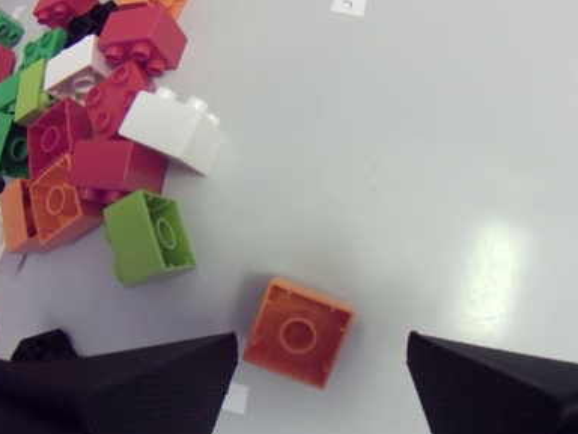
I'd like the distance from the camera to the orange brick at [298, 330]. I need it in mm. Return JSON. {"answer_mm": 120}
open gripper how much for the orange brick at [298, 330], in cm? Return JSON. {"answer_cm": 3.2}
